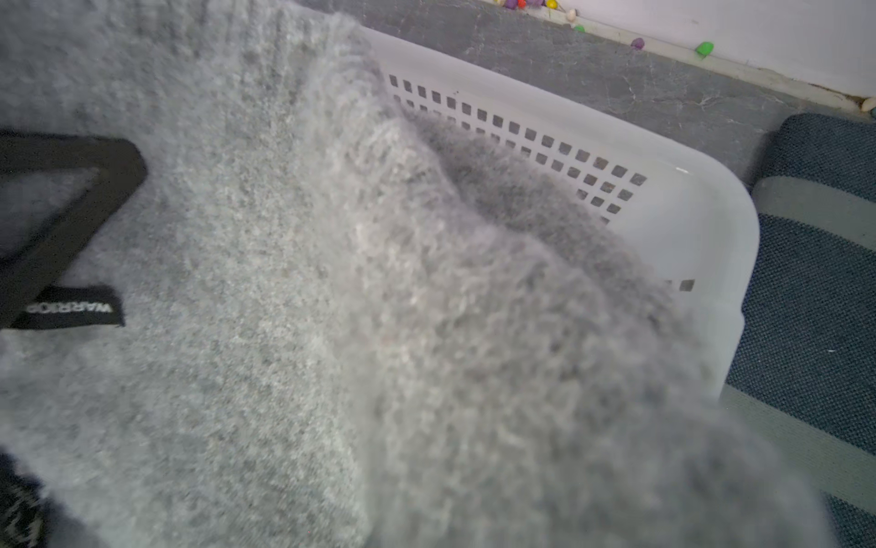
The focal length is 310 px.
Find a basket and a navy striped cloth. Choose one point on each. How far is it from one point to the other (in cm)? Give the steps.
Basket: at (658, 191), depth ≈ 16.6 cm
Navy striped cloth: at (789, 341), depth ≈ 19.9 cm
Offset in the image plane ≈ 13.7 cm
Depth offset = 19.9 − 16.6 = 3.3 cm
Total distance = √(offset in the image plane² + depth offset²) = √(13.7² + 3.3²) = 14.1 cm
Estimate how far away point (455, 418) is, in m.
0.06
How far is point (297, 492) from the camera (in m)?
0.12
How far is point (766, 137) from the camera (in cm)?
24.6
